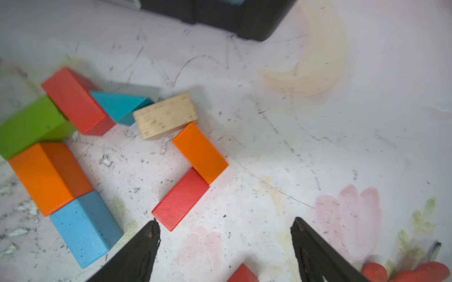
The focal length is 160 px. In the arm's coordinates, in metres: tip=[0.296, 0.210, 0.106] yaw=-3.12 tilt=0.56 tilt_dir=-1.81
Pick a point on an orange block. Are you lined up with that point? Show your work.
Orange block: at (47, 170)
Going straight down, the gripper lands at: (211, 189)
Offset right in the picture ≈ -0.156 m
Offset up in the picture ≈ 0.024 m
Picture right, in the arm's axes = (cos(yaw), sin(yaw)) = (cos(-3.12), sin(-3.12)) = (-1.000, -0.022)
Picture up, in the arm's axes = (-sin(yaw), cos(yaw)) = (0.022, -1.000)
Move = offset right · picture right + offset up · picture up = -0.156 · (-1.000, -0.022) + 0.024 · (0.022, -1.000) = (0.157, -0.021) m
New position = tip + move = (0.296, 0.210) + (0.157, -0.021) = (0.453, 0.189) m
Length of the move = √(0.157² + (-0.021)²) = 0.158 m
Lined up (within 0.02 m)? 0.158 ≥ 0.02, so no
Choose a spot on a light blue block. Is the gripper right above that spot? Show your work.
Light blue block: at (85, 223)
Going straight down, the gripper lands at: (211, 189)
Offset right in the picture ≈ -0.123 m
Offset up in the picture ≈ -0.023 m
Picture right, in the arm's axes = (cos(yaw), sin(yaw)) = (cos(-3.12), sin(-3.12)) = (-1.000, -0.022)
Picture up, in the arm's axes = (-sin(yaw), cos(yaw)) = (0.022, -1.000)
Move = offset right · picture right + offset up · picture up = -0.123 · (-1.000, -0.022) + (-0.023) · (0.022, -1.000) = (0.122, 0.026) m
New position = tip + move = (0.296, 0.210) + (0.122, 0.026) = (0.418, 0.236) m
Length of the move = √(0.122² + 0.026²) = 0.125 m
Lined up (within 0.02 m)? 0.125 ≥ 0.02, so no
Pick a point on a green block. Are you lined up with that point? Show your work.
Green block: at (40, 123)
Going straight down, the gripper lands at: (211, 189)
Offset right in the picture ≈ -0.165 m
Offset up in the picture ≈ 0.066 m
Picture right, in the arm's axes = (cos(yaw), sin(yaw)) = (cos(-3.12), sin(-3.12)) = (-1.000, -0.022)
Picture up, in the arm's axes = (-sin(yaw), cos(yaw)) = (0.022, -1.000)
Move = offset right · picture right + offset up · picture up = -0.165 · (-1.000, -0.022) + 0.066 · (0.022, -1.000) = (0.166, -0.062) m
New position = tip + move = (0.296, 0.210) + (0.166, -0.062) = (0.462, 0.148) m
Length of the move = √(0.166² + (-0.062)²) = 0.177 m
Lined up (within 0.02 m)? 0.177 ≥ 0.02, so no
